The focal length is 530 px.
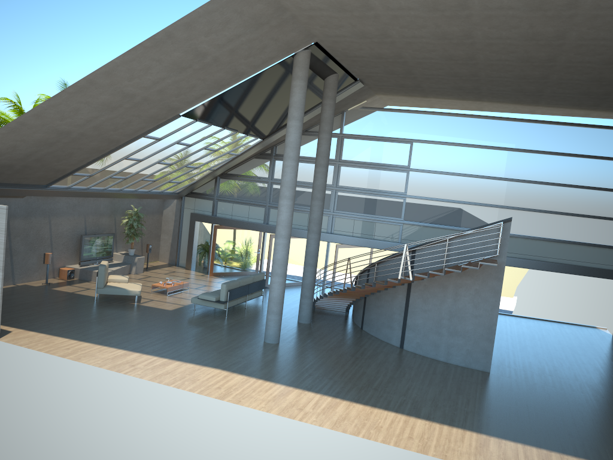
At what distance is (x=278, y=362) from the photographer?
1142 cm

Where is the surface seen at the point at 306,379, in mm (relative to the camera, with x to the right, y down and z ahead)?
(6, 2988, 10619)

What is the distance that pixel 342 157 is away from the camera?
18476 mm

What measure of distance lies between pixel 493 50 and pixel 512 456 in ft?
26.2

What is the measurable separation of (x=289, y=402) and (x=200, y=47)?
6.92m

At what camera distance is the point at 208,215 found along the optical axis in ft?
67.8

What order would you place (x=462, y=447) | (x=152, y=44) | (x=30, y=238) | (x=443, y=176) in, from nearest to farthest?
(x=462, y=447)
(x=152, y=44)
(x=30, y=238)
(x=443, y=176)

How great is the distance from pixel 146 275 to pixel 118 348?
8130mm

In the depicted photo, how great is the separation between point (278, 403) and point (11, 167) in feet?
28.6

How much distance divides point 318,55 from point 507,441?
915cm

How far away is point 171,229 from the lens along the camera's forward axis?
72.2 feet

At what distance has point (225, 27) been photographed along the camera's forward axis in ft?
32.7

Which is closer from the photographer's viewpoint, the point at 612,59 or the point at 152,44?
the point at 152,44

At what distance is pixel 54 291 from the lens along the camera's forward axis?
1533 centimetres

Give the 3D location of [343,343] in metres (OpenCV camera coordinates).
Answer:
(0.93, 2.86, 13.39)

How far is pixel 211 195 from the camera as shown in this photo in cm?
2085

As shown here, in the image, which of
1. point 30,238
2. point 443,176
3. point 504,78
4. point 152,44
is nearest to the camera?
point 152,44

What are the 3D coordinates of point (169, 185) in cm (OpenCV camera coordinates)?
(-502, -161, 1947)

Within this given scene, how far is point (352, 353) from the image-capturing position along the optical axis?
41.6ft

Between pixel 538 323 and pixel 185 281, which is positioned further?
pixel 538 323

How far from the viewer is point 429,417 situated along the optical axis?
9.41m

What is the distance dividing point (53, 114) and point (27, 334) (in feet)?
15.5

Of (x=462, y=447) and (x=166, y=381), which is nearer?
(x=462, y=447)
